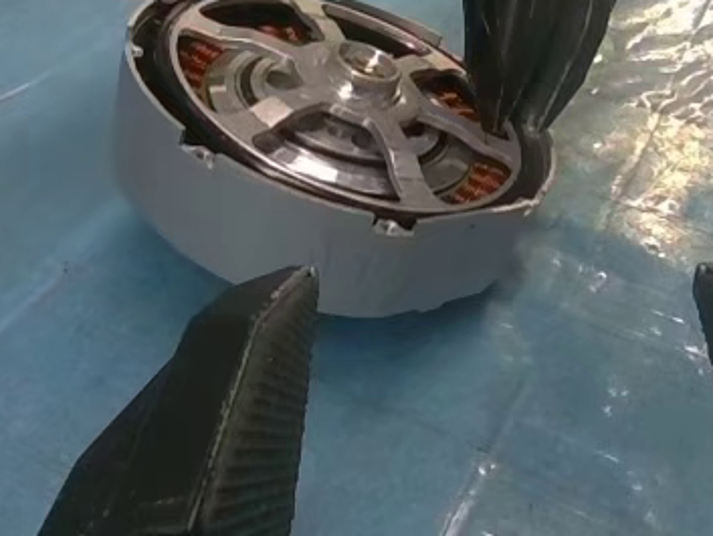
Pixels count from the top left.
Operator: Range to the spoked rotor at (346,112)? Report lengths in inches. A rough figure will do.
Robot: Somewhere near 6 in.
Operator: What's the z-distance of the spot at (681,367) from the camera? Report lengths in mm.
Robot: It's roughly 169 mm from the lens.
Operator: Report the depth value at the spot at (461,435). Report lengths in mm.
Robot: Maybe 161 mm.
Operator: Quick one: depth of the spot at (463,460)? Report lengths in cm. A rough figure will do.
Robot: The camera is 16 cm from the spot at (463,460).
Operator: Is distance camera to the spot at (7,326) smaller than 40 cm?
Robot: Yes.
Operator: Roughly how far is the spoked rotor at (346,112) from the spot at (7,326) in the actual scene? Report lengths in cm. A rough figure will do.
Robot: Looks like 9 cm.
